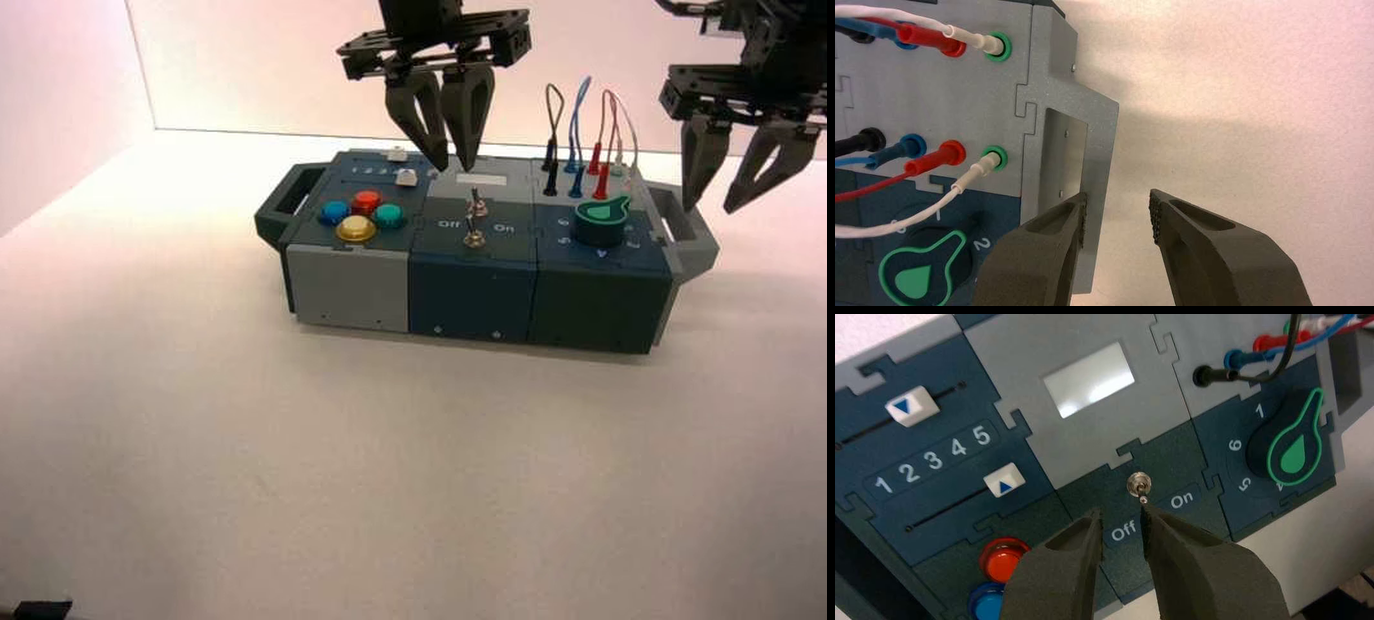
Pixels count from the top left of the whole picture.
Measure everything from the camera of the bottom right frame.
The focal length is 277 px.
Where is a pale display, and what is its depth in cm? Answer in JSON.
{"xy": [1088, 377], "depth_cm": 15.9}
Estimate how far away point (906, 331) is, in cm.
13.6
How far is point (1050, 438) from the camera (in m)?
0.16
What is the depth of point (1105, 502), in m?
0.18
